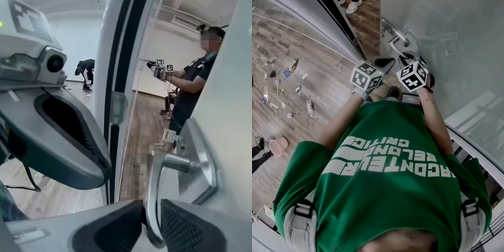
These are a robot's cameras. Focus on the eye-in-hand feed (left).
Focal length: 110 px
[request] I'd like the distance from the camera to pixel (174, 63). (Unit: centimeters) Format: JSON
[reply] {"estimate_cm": 361.1}
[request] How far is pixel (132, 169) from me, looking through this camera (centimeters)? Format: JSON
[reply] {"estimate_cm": 138.2}
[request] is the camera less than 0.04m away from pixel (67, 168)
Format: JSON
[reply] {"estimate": false}
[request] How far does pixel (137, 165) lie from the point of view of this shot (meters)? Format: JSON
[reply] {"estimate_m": 1.453}
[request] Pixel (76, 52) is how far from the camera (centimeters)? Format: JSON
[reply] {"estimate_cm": 390.0}
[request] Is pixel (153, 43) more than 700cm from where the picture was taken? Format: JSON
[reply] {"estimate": false}
